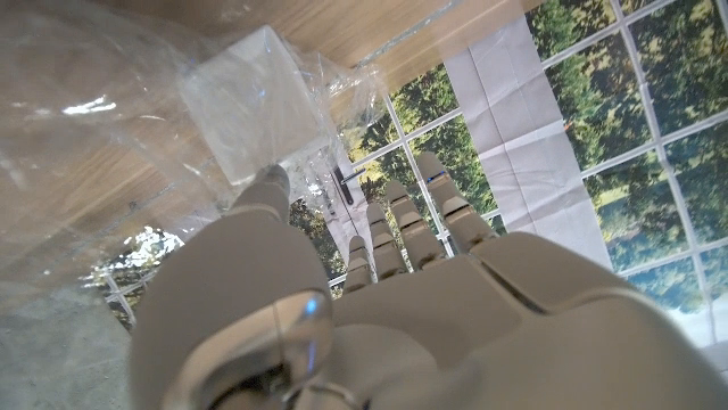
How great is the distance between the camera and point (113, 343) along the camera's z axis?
0.703 metres

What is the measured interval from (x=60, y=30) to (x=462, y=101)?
508 mm

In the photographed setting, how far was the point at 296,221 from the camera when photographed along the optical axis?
1.862 feet

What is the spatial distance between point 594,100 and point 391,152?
0.358m

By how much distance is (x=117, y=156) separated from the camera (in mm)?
161

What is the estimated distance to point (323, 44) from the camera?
164 mm

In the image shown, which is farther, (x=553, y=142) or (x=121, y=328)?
(x=121, y=328)

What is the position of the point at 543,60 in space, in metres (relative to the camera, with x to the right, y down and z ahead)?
(0.325, -0.242, 0.445)

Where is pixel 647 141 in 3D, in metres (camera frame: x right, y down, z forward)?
(0.508, -0.112, 0.444)

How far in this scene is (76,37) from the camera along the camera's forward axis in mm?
77

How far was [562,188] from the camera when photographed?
0.477 meters

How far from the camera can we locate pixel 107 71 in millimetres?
95

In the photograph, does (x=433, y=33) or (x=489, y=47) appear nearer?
(x=433, y=33)

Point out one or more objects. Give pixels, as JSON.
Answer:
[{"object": "small box", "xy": [256, 103]}]

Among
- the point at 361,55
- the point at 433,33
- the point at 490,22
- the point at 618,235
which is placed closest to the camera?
the point at 361,55

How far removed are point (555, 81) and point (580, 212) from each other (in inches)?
8.93

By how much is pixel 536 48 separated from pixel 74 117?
0.591 meters

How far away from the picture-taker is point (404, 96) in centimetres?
48.5
